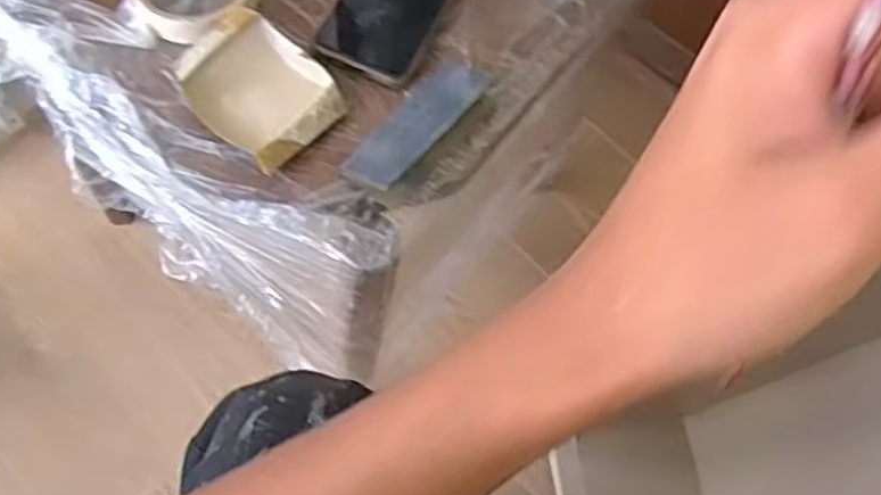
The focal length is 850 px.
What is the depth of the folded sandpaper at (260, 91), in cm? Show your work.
Edges: (203, 35), (311, 144)
True size: about 10.4 cm
Size in pixels = sqrt((311 - 203)^2 + (144 - 35)^2) = 153 px
Depth = focal length * true size / size in pixels = 850 * 10.4 / 153 = 57.8 cm
